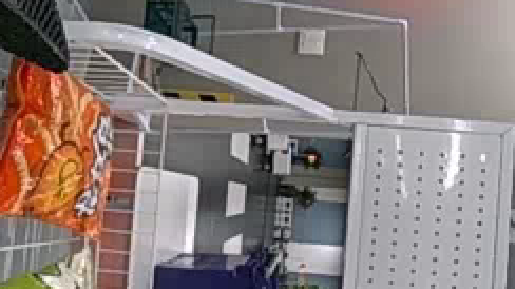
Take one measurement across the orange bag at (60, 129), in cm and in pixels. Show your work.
Real span ~ 13.4 cm
Endpoints: (34, 216), (76, 80)
Apparent span = sqrt((76 - 34)**2 + (216 - 80)**2) = 142 px
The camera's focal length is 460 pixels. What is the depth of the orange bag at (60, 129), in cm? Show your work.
Depth = focal length * real span / apparent span = 460 * 13.4 / 142 = 43.4 cm
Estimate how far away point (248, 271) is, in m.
1.213
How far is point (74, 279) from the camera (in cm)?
52.3
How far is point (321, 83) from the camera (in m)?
2.203
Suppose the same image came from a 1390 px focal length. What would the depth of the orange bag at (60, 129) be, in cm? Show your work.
Depth = focal length * real span / apparent span = 1390 * 13.4 / 142 = 131.2 cm
